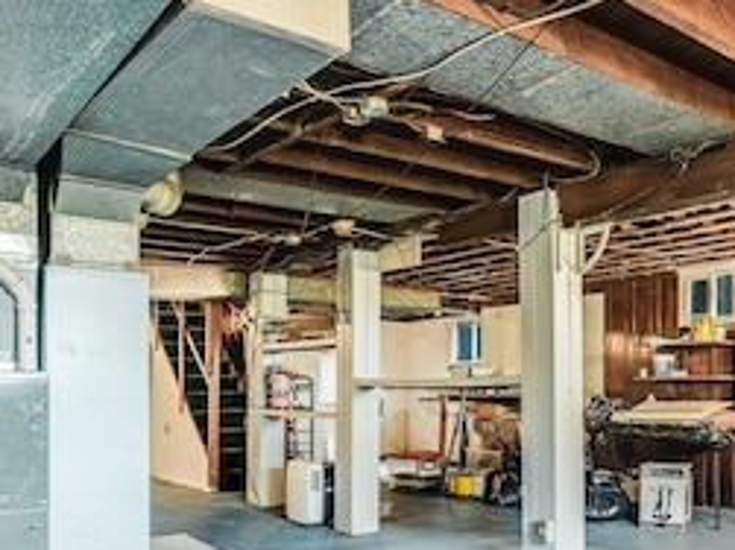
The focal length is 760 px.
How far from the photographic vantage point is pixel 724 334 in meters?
6.88

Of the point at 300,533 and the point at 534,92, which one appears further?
the point at 300,533

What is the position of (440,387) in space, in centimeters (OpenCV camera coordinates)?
(54, 81, 524)

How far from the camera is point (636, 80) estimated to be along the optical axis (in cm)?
317

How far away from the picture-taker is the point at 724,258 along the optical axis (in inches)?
268

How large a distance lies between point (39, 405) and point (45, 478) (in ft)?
1.00

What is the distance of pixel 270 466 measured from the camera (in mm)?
7354

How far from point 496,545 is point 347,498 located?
1318 millimetres

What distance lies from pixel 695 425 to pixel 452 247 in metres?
2.44

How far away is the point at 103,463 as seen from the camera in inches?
139

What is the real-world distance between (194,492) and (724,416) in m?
5.55

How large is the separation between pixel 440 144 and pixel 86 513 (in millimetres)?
2571

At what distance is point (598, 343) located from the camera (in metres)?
8.23

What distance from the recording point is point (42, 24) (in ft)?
7.42

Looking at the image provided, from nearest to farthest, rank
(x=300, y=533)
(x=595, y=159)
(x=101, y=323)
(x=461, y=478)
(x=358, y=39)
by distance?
(x=358, y=39) → (x=101, y=323) → (x=595, y=159) → (x=300, y=533) → (x=461, y=478)

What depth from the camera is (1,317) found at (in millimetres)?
3496

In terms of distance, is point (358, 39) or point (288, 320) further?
point (288, 320)

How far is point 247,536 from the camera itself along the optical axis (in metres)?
5.84

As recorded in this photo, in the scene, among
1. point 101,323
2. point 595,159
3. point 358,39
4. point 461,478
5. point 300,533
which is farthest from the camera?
point 461,478

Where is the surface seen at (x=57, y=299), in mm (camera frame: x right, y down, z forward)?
(-1298, 147, 3591)

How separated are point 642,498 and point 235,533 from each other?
329 centimetres

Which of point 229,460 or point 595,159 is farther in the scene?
point 229,460

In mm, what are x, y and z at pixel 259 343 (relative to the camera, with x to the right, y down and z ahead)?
(-959, 706, 7470)
